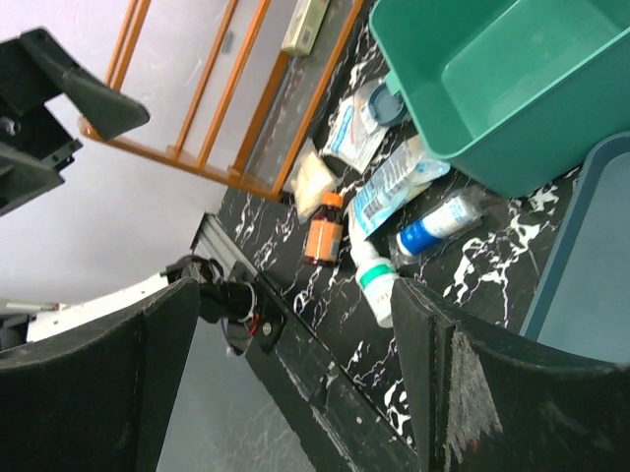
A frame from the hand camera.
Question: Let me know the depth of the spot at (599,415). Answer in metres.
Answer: 0.048

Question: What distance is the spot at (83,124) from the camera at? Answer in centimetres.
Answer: 47.6

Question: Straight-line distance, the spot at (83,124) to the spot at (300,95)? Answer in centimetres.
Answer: 35.3

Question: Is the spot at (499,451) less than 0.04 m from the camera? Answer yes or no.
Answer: no

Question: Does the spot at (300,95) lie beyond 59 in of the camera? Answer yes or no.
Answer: no

